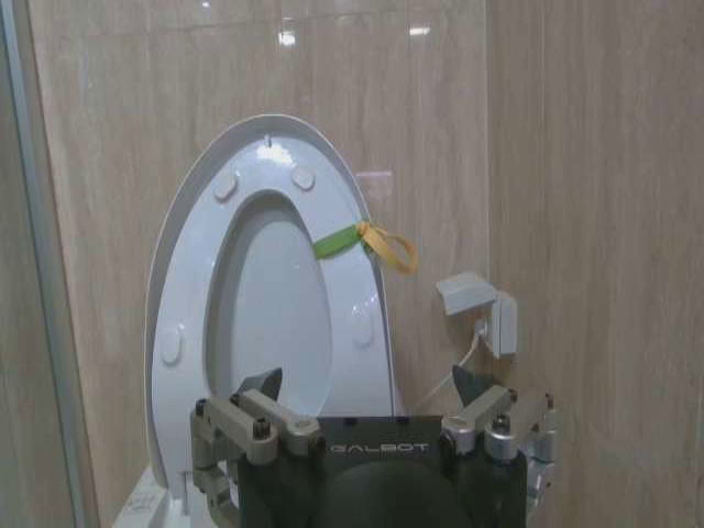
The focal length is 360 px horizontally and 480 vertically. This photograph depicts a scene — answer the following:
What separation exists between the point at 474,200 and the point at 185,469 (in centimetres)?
77.1

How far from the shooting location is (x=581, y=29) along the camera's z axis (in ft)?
1.733

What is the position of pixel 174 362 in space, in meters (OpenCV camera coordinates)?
(-0.280, 0.113, 0.566)

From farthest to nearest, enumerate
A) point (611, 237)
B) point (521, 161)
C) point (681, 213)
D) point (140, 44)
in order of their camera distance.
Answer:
point (140, 44), point (521, 161), point (611, 237), point (681, 213)

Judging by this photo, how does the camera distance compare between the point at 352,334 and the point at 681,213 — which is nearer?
the point at 681,213

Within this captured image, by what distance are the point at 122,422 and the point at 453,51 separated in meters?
1.138

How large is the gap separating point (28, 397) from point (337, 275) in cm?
88.3

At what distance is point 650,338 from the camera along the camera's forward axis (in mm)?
425

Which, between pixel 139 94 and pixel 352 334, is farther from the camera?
pixel 139 94

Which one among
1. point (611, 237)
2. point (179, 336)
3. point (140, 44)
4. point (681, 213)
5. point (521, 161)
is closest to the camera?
point (681, 213)

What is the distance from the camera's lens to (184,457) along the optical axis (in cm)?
57.0

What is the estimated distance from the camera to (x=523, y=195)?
2.379 feet

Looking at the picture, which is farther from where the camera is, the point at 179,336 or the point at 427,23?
the point at 427,23

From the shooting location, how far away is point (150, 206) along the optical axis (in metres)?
0.924

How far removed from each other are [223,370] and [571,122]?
648mm

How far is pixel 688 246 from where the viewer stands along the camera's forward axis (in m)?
0.373

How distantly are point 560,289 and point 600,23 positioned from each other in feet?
1.006

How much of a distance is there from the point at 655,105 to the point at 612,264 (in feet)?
0.516

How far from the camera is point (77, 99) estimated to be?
2.921ft

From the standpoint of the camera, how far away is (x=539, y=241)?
67.1cm

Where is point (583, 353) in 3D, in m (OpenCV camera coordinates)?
(0.365, 0.101, 0.555)

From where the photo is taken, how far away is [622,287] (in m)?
0.467

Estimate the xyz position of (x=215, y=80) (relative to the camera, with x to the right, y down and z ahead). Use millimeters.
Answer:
(-334, -345, 879)
